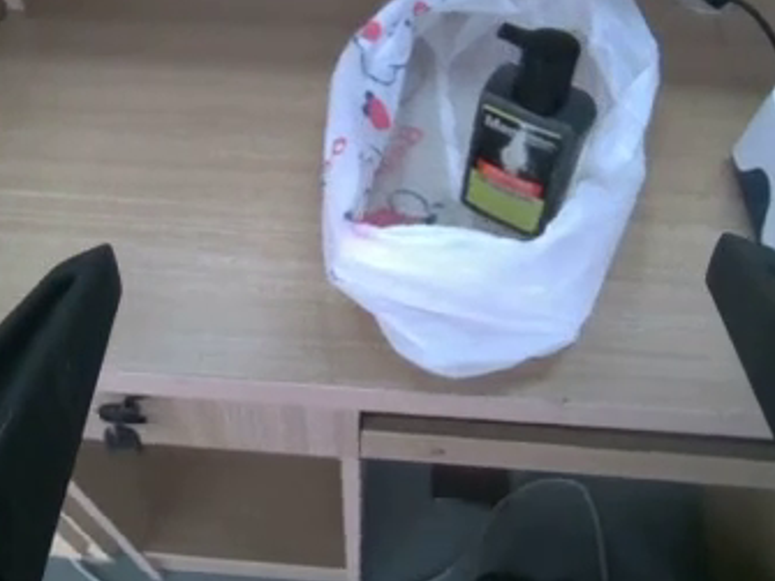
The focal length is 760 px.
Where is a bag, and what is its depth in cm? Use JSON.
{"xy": [475, 297], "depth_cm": 39.5}
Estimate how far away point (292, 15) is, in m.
0.626
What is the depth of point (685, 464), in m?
0.531
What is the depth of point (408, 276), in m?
0.391
